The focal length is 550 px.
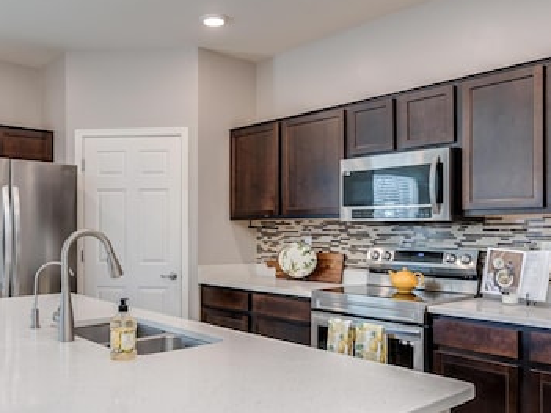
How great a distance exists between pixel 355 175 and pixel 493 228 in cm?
87

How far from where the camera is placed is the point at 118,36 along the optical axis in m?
4.09

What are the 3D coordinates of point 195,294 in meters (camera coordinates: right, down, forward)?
(-0.64, 0.70, 4.30)

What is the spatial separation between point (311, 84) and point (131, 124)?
1.47 m

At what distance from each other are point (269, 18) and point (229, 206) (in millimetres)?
1519

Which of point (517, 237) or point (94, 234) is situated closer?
point (94, 234)

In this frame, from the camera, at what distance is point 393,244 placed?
12.5ft

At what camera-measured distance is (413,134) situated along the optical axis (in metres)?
3.39

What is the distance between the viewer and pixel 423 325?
2904 millimetres

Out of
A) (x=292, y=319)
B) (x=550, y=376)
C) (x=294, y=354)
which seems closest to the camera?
(x=294, y=354)

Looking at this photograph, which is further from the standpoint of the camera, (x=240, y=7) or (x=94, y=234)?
(x=240, y=7)

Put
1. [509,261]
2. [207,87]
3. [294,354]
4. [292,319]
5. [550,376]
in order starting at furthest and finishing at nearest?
[207,87] → [292,319] → [509,261] → [550,376] → [294,354]

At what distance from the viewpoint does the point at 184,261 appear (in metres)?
4.31

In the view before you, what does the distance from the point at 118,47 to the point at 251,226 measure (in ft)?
6.00

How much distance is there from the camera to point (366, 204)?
3.57 metres

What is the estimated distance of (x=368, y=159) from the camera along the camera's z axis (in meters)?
3.56

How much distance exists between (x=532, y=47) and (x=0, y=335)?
3.08m

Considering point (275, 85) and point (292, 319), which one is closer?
point (292, 319)

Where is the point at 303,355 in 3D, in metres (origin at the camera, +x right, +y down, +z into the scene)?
(0.09, 0.48, 1.78)

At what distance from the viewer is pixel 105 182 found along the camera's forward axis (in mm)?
4330

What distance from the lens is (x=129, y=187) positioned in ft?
14.3

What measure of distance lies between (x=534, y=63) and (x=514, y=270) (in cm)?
104

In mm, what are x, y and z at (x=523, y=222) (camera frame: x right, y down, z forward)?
(1364, 91, 3206)
